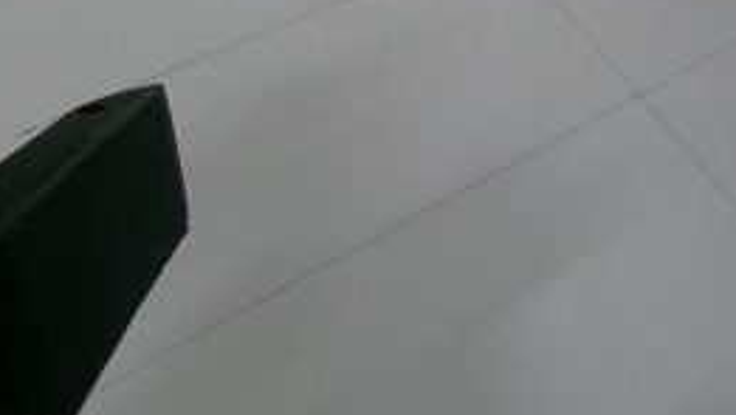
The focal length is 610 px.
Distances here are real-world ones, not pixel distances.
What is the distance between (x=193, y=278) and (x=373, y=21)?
0.115 metres

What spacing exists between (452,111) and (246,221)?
80 mm

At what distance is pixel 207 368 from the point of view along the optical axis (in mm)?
184

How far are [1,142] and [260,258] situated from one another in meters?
0.099

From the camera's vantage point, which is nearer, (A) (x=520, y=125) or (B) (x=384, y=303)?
(B) (x=384, y=303)

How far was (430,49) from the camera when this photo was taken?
228 millimetres

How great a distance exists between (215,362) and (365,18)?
0.443 ft

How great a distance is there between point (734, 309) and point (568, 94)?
0.300 feet

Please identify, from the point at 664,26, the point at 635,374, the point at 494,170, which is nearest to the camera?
the point at 635,374

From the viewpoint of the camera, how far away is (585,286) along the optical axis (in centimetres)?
18.9

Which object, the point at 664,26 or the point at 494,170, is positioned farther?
the point at 664,26

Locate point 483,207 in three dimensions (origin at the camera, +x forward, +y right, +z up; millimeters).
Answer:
(201, 39, 0)

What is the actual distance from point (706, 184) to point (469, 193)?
8.3 cm

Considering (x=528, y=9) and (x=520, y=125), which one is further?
(x=528, y=9)

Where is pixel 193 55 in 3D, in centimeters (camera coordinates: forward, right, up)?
(23.0, -6.4, 5.6)

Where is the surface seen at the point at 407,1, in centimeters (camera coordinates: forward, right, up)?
(23.8, 1.6, 8.2)

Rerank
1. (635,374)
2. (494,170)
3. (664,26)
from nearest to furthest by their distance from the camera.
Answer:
(635,374) < (494,170) < (664,26)

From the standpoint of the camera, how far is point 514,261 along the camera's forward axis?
0.194 m

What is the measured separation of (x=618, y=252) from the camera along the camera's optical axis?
0.634 feet

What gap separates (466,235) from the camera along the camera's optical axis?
198 millimetres

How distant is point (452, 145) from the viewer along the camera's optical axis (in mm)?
211

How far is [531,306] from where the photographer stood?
7.38 inches

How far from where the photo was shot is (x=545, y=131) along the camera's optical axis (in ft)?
0.696
